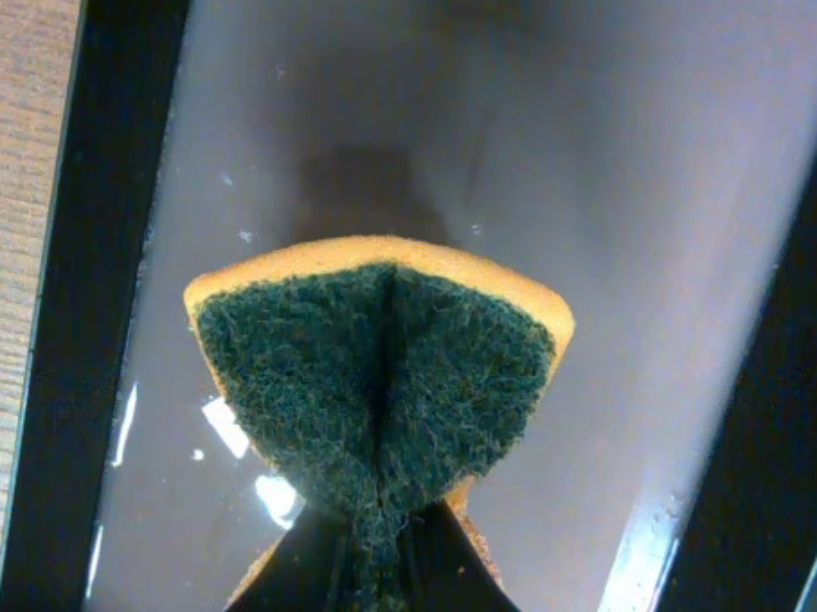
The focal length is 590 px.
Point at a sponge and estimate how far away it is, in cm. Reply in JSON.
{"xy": [382, 342], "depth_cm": 8.7}
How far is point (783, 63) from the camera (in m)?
0.157
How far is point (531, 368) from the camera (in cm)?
8.3
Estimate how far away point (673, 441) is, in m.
0.175
